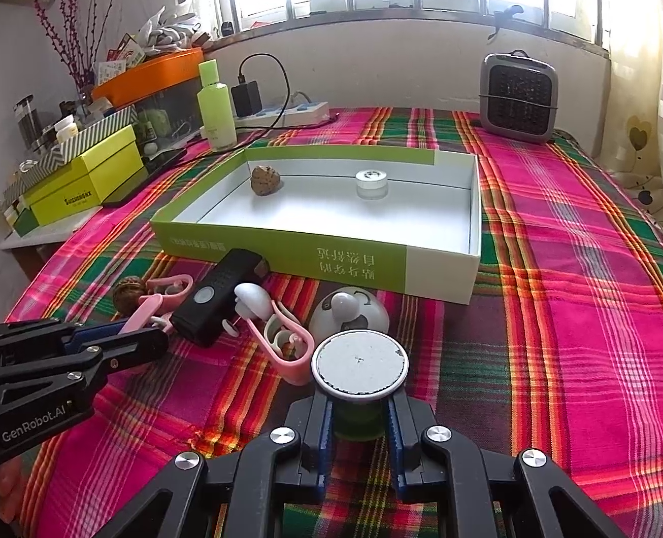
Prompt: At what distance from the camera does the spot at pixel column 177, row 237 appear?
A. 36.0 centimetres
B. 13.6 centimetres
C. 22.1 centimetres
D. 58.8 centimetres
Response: C

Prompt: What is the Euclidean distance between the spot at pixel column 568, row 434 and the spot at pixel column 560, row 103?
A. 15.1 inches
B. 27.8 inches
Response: B

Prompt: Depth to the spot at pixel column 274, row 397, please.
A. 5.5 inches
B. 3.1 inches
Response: A

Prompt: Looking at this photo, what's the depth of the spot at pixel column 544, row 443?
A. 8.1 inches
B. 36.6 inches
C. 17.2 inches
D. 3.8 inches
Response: D

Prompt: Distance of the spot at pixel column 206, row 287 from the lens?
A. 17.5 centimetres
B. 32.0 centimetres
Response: A

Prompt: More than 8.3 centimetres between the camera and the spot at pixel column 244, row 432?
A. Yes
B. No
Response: A

